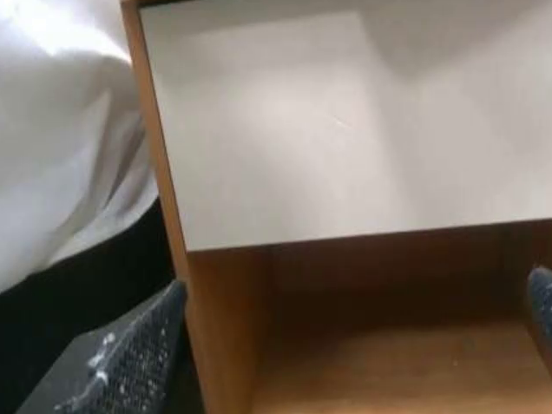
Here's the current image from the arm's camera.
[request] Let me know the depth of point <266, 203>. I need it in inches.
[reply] 13.9 inches.
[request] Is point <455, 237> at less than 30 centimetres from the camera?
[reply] Nope.
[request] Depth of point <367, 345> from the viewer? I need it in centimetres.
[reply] 57.1 centimetres.
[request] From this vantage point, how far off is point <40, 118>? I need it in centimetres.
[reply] 31.0 centimetres.
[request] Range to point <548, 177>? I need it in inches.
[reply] 12.2 inches.
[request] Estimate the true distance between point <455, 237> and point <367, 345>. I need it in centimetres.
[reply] 19.6 centimetres.
